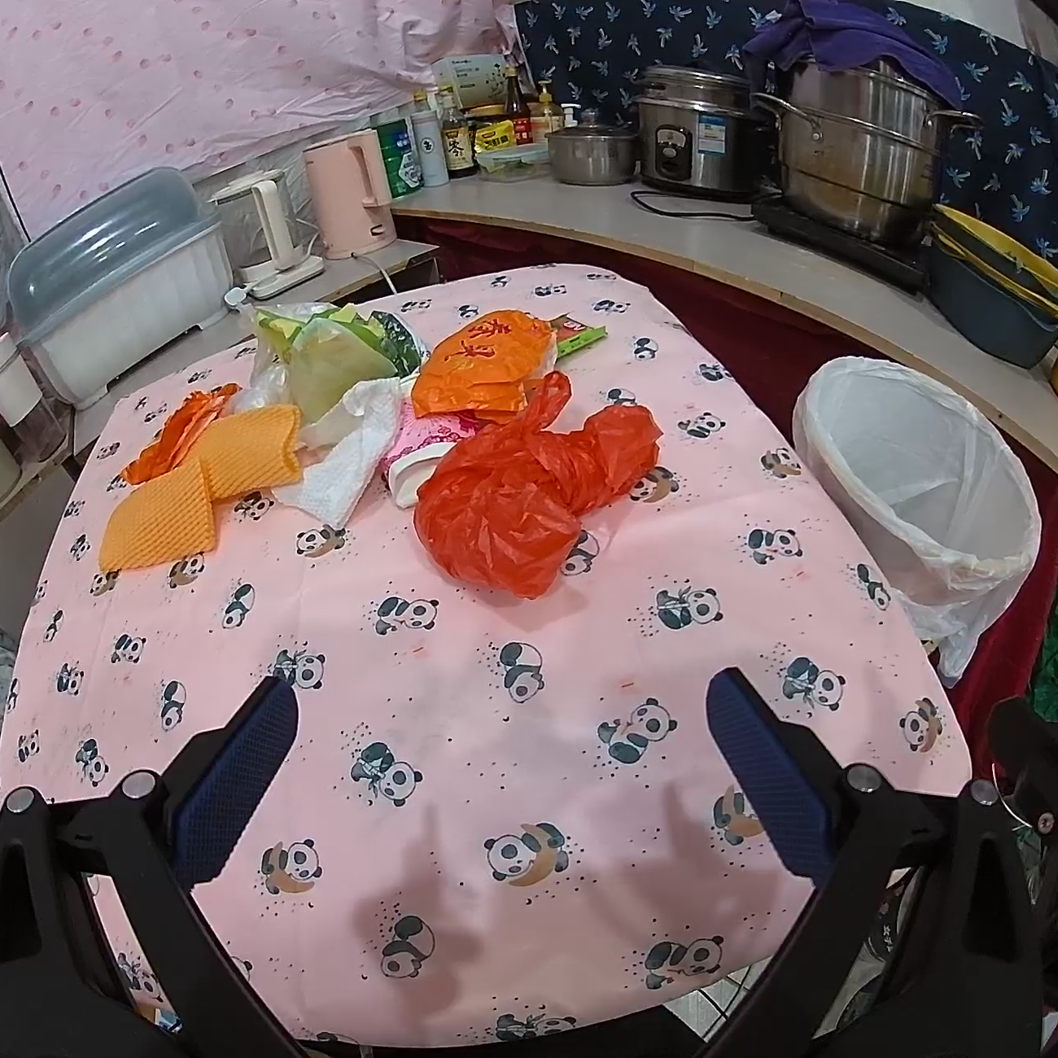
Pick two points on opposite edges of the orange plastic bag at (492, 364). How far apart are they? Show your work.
Actual size ≈ 9.2 cm
Endpoints: (425, 361), (553, 368)
Size in the image = √((553 − 425)² + (368 − 361)²) = 128 px
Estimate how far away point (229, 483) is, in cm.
33.0
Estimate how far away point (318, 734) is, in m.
0.235
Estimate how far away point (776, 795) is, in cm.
7.3
